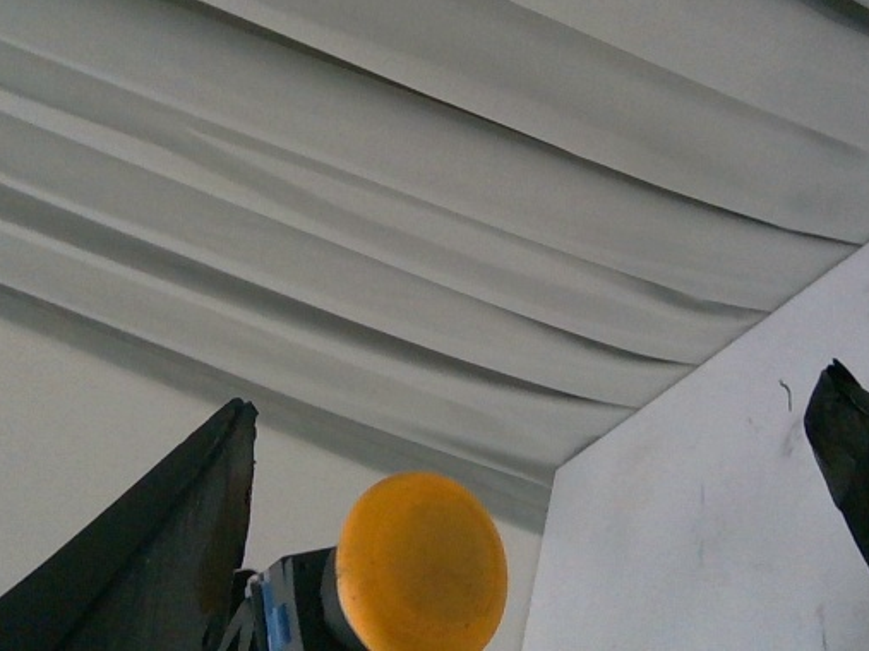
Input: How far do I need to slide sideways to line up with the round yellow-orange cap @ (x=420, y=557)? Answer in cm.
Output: left 1.4
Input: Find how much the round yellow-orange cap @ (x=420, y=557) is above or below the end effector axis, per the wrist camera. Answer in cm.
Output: down 4.8
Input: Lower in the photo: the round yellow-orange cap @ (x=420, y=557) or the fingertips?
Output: the round yellow-orange cap @ (x=420, y=557)
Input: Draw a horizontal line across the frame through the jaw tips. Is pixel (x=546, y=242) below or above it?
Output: above
